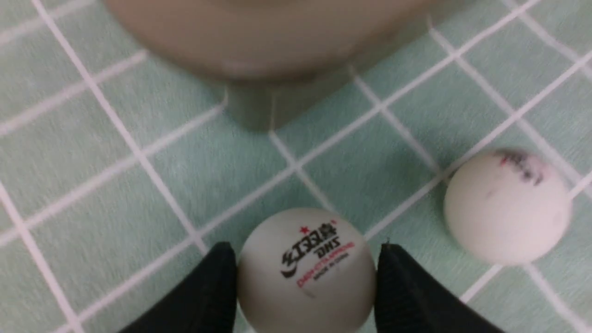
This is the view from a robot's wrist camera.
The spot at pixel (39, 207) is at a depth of 15.4 centimetres.
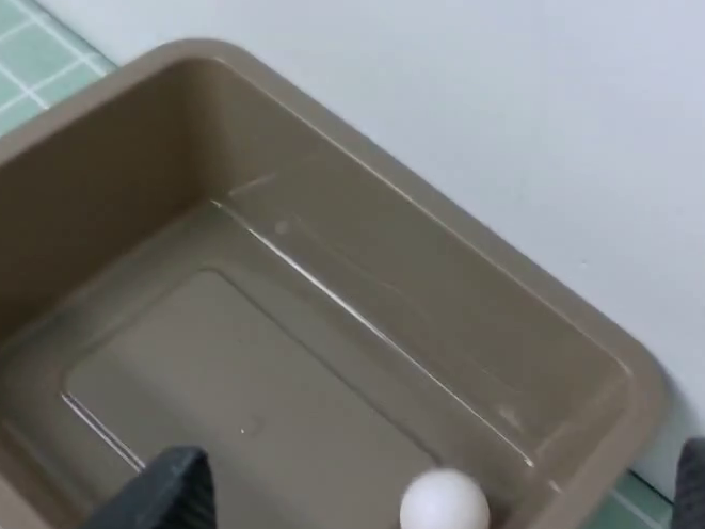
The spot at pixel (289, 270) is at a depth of 51.9 centimetres.
